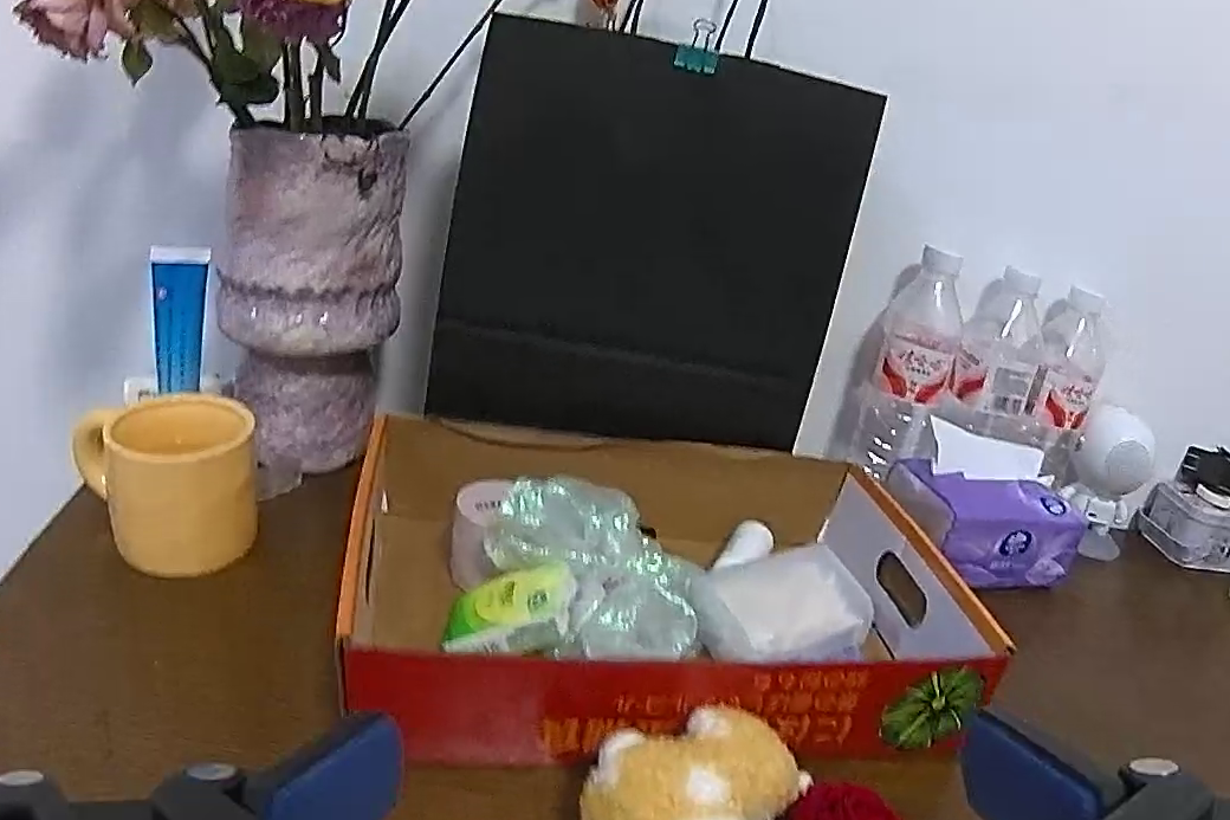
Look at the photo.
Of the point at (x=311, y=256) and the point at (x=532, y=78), the point at (x=532, y=78) is higher.
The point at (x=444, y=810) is 0 mm above the work surface.
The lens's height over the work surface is 299 mm.
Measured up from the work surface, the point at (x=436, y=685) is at 55 mm.
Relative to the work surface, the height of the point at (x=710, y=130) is 278 mm.
